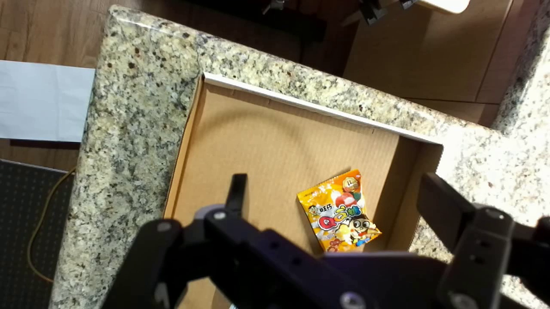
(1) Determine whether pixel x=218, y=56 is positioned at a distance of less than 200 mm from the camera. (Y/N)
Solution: N
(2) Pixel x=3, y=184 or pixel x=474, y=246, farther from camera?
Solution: Pixel x=3, y=184 is further.
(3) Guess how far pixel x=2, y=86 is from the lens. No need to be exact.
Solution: Maybe 1053 mm.
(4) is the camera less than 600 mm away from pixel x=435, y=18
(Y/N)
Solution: N
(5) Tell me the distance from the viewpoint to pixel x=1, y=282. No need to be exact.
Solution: Roughly 1087 mm.
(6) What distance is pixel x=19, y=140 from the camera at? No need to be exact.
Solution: About 1123 mm.
